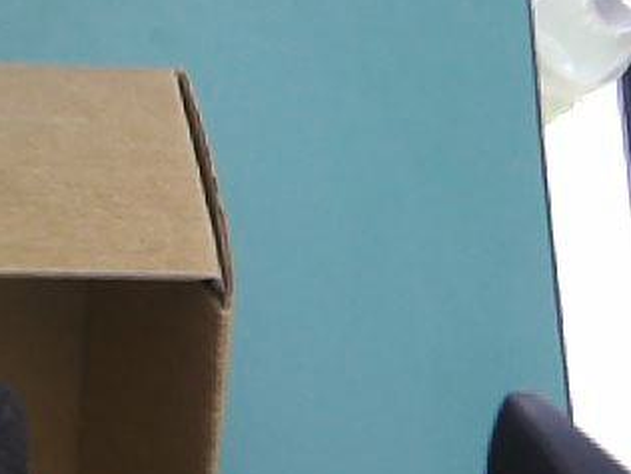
[request] Roughly how far is point (396, 287) from point (254, 333) in the actual scene? Report lengths in cm.
[reply] 6 centimeters
[request] How far from the camera would you say point (324, 361) is? Report lengths in cm.
[reply] 38 centimeters
[request] Please report the distance between the lens and point (22, 59). Report lengths in cm.
[reply] 38 centimeters
[request] Give me the direct distance from point (324, 361) to point (484, 409). Report lengths in cm.
[reply] 7 centimeters
[request] How far off is point (524, 121) from whoever took this picture? Report lengths in cm.
[reply] 43 centimeters
[request] Looking at this photo, what's the depth of point (254, 333)? Report lengths in cm.
[reply] 38 centimeters
[request] Looking at this photo, what's the depth of point (468, 85)? Report lengths in cm.
[reply] 42 centimeters
